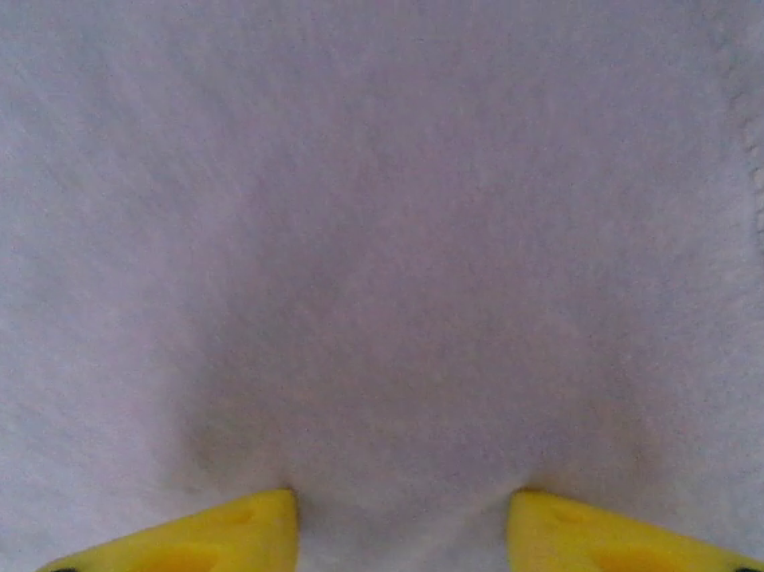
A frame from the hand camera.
[request] am I lined up on the cloth at <370, 201> to within 40 mm
(Y/N)
[reply] N
